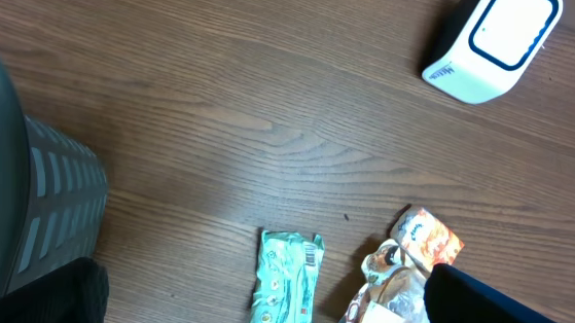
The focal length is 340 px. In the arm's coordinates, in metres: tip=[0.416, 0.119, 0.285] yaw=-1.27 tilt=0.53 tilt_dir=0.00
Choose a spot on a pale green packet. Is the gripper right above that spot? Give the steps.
Pale green packet: at (289, 253)
Where the gripper would land: (218, 202)
Offset right in the image ≈ 0.077 m
Offset up in the image ≈ -0.055 m
Image right, in the arm's axes = (cos(yaw), sin(yaw)) = (cos(-1.27), sin(-1.27)) = (0.296, -0.955)
Image up, in the arm's axes = (-sin(yaw), cos(yaw)) = (0.955, 0.296)
Move = offset right × image right + offset up × image up = 0.077 × (0.296, -0.955) + (-0.055) × (0.955, 0.296) = (-0.030, -0.090) m
Target = tip + move = (0.416, 0.119) + (-0.030, -0.090) = (0.386, 0.029) m
Length of the move = √((-0.030)² + (-0.090)²) = 0.095 m
Lined up (within 0.02 m)? 0.095 ≥ 0.02, so no
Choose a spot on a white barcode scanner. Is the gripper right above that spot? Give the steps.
White barcode scanner: at (502, 21)
Where the gripper would land: (218, 202)
Offset right in the image ≈ 0.300 m
Offset up in the image ≈ 0.200 m
Image right, in the arm's axes = (cos(yaw), sin(yaw)) = (cos(-1.27), sin(-1.27)) = (0.296, -0.955)
Image up, in the arm's axes = (-sin(yaw), cos(yaw)) = (0.955, 0.296)
Move = offset right × image right + offset up × image up = 0.300 × (0.296, -0.955) + 0.200 × (0.955, 0.296) = (0.280, -0.227) m
Target = tip + move = (0.416, 0.119) + (0.280, -0.227) = (0.696, -0.108) m
Length of the move = √(0.280² + (-0.227)²) = 0.360 m
Lined up (within 0.02 m)? 0.360 ≥ 0.02, so no
